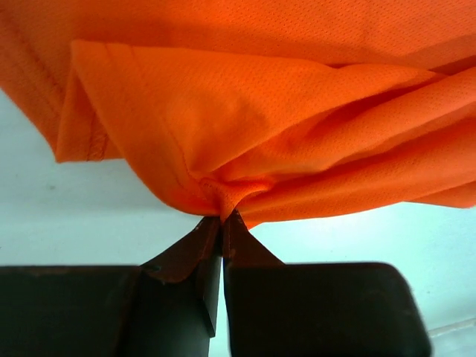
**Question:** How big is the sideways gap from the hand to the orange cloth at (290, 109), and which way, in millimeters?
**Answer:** I'd say 29 mm right.

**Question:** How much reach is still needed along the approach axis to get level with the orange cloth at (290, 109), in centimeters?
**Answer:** Roughly 2 cm.

